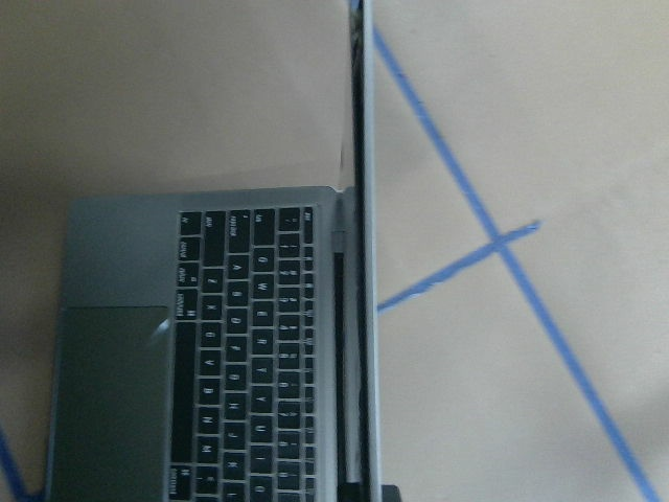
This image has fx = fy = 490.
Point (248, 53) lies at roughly 41 centimetres from the camera.
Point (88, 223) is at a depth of 37 centimetres.
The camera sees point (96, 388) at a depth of 34 centimetres.
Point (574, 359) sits 38 centimetres from the camera.
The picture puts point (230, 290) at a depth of 34 centimetres.
